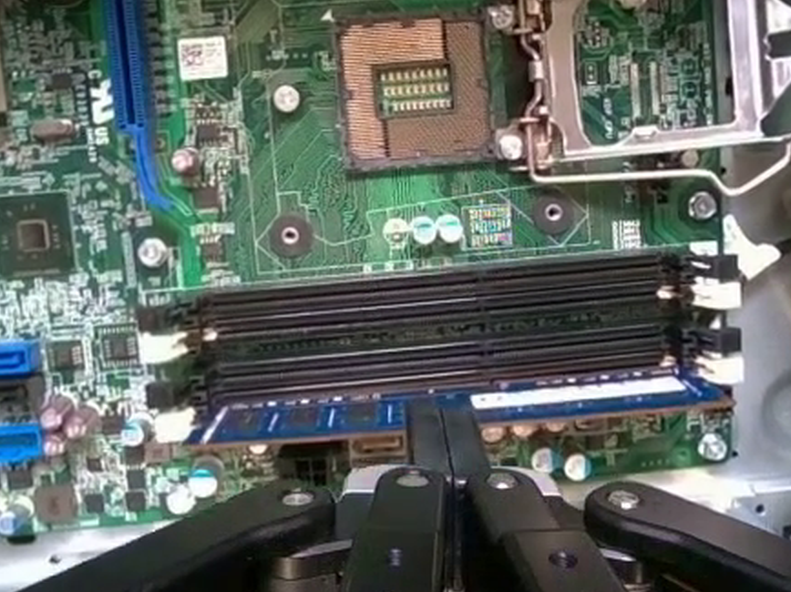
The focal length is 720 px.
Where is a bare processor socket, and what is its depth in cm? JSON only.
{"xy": [416, 90], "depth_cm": 19.9}
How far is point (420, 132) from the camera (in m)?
0.199
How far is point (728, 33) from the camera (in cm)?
18.3
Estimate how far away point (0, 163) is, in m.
0.197
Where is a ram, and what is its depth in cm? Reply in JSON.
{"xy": [374, 414], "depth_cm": 18.8}
